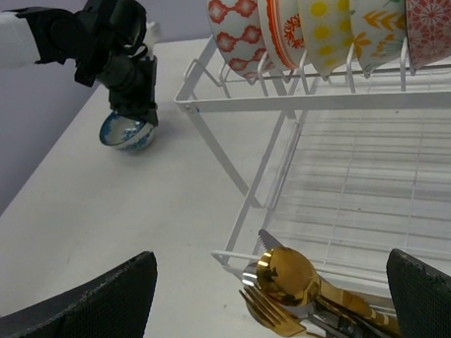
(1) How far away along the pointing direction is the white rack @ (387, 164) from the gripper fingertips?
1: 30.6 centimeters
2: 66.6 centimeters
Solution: 1
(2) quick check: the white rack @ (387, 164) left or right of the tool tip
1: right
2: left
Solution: 1
